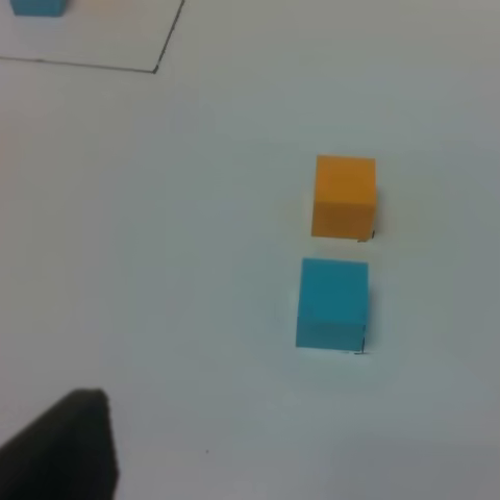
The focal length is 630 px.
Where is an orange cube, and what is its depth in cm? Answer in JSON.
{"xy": [343, 195], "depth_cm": 41.1}
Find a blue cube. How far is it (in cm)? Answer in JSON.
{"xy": [333, 304], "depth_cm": 36.6}
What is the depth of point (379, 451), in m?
0.362
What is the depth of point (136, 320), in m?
0.401
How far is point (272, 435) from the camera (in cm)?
36.4
